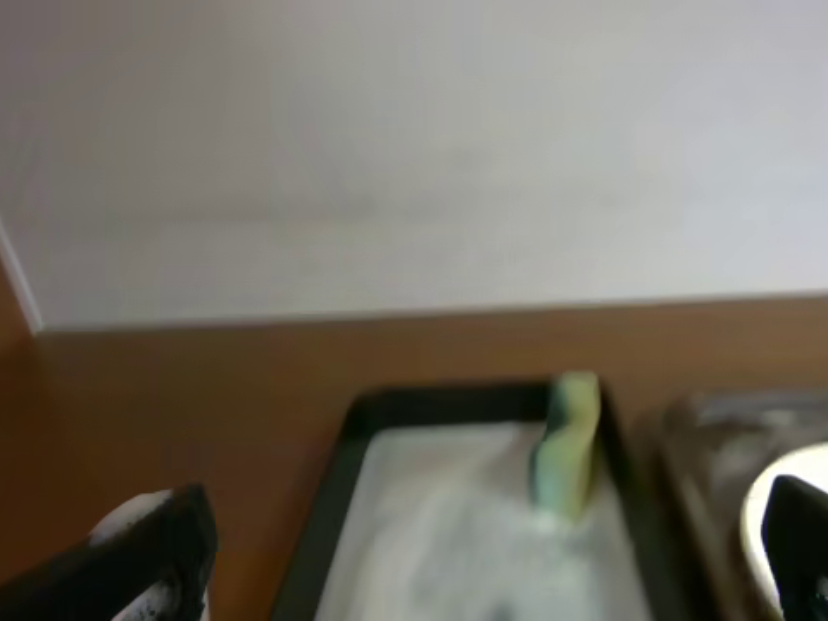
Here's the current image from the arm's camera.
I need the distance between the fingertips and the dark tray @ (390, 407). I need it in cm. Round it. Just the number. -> 35
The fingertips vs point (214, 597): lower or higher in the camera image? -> higher
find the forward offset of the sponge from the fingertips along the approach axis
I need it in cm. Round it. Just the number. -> 19
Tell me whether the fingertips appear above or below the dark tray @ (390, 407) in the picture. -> below
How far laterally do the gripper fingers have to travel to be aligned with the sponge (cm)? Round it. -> 4 right
